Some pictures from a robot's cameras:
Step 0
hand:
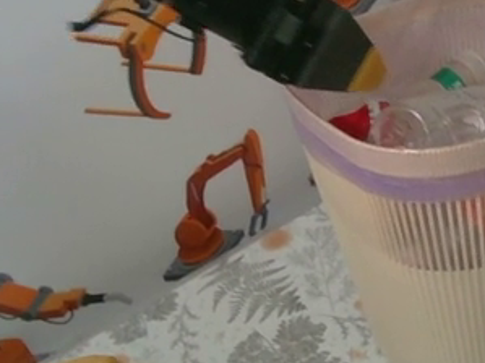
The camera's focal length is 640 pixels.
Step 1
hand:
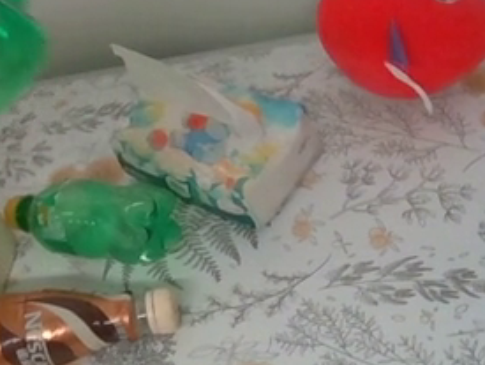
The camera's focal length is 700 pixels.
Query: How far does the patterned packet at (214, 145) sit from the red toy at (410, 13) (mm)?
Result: 162 mm
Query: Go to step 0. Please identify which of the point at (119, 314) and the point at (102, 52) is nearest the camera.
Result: the point at (102, 52)
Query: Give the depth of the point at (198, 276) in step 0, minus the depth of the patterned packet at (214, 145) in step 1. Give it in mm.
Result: 303 mm
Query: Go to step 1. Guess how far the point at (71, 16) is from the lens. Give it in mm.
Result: 699 mm
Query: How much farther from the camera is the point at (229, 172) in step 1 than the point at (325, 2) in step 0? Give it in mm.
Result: 107 mm
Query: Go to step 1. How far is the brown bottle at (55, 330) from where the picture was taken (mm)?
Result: 462 mm
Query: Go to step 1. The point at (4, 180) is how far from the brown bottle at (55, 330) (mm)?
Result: 228 mm
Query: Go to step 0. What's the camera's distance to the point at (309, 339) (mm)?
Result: 672 mm
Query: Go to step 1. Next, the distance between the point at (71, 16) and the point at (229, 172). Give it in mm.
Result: 300 mm
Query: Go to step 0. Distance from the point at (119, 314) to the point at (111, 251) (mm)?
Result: 96 mm
